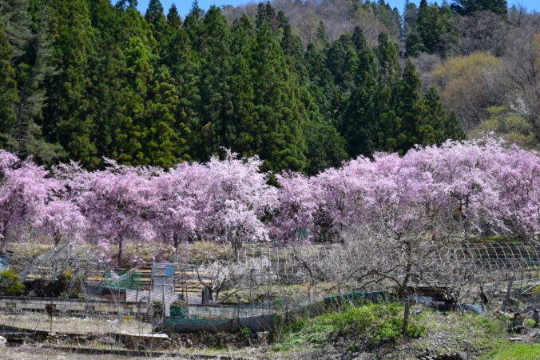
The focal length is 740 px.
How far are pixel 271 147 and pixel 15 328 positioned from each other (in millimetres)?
29273

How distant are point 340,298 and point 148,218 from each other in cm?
2212

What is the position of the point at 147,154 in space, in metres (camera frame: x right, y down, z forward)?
(-8.10, -1.67, 48.94)

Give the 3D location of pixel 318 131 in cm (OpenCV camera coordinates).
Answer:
(361, -362, 5555)

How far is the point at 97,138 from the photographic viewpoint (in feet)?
165

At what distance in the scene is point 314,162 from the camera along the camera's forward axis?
5304 cm

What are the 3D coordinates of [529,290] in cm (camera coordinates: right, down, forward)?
(828, 351, 2389)

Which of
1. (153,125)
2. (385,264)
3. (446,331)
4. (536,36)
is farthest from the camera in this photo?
(536,36)

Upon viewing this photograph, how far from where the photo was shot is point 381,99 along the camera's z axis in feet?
180

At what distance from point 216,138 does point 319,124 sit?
10593 millimetres

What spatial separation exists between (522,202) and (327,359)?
2585 centimetres

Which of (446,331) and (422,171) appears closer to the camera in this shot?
(446,331)

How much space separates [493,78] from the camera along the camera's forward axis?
208 ft

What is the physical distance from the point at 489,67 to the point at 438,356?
55.1 m

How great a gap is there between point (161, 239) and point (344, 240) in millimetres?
14614

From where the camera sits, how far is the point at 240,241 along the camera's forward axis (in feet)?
127

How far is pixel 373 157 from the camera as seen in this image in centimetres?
5191

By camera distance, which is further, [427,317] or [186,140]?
[186,140]

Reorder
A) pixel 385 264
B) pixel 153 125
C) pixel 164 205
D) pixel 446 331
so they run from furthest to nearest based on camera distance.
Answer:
pixel 153 125, pixel 164 205, pixel 385 264, pixel 446 331

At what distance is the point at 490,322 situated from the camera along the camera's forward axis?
19.0 m

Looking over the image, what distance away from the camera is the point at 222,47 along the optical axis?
182 feet

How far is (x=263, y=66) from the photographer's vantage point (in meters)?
51.8

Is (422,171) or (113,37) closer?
(422,171)
